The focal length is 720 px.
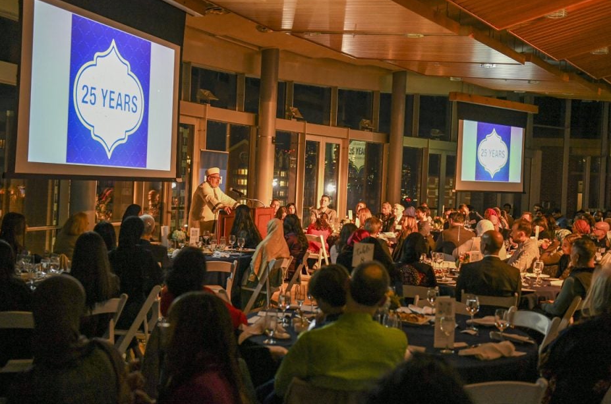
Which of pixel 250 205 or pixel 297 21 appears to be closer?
pixel 297 21

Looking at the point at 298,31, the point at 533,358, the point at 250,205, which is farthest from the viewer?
the point at 250,205

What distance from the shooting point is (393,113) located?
17.5 metres

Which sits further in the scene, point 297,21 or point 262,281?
point 297,21

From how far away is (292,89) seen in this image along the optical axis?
53.9 feet

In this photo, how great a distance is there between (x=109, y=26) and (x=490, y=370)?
19.0ft

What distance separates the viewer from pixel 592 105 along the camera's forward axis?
2202 cm

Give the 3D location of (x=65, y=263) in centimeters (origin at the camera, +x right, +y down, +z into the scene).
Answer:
(-219, 57, 661)

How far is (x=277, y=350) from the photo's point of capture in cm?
379

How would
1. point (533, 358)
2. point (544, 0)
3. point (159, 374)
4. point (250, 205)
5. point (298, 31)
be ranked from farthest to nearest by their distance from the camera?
1. point (250, 205)
2. point (298, 31)
3. point (544, 0)
4. point (533, 358)
5. point (159, 374)

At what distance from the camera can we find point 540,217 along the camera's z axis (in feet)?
38.0

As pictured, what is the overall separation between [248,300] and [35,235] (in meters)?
3.66

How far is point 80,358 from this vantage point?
7.86ft

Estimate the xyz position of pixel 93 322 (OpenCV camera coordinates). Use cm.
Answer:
(-135, 76, 459)

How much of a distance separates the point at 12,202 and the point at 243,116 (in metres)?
6.48

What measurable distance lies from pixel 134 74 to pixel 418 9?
354 cm

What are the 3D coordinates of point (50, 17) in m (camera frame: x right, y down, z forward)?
(-2.42, -1.75, 6.84)

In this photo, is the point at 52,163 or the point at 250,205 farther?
the point at 250,205

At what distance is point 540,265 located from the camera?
7577 millimetres

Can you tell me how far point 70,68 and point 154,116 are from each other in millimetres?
1690

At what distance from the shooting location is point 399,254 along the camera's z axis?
26.6ft

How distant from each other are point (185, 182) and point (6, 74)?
5089mm

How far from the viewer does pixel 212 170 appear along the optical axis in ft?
35.8
